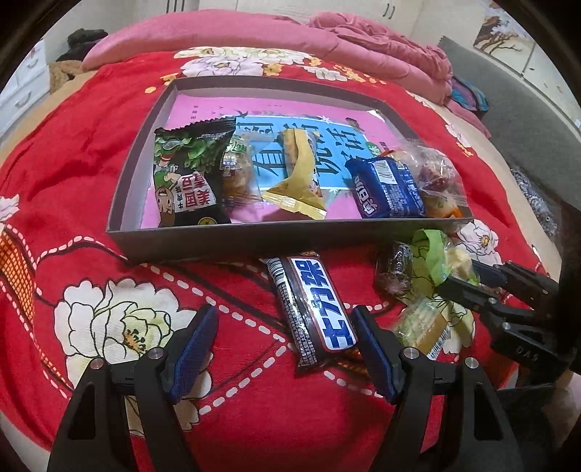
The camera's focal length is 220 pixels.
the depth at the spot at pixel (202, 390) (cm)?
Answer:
8.9 centimetres
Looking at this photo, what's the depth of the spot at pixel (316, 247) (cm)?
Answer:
14.2 centimetres
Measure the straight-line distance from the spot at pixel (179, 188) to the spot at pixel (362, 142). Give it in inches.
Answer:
8.4 inches
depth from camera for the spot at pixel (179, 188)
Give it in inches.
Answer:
4.2 inches
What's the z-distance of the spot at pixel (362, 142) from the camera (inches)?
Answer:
9.1 inches
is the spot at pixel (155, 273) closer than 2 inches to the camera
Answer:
nope
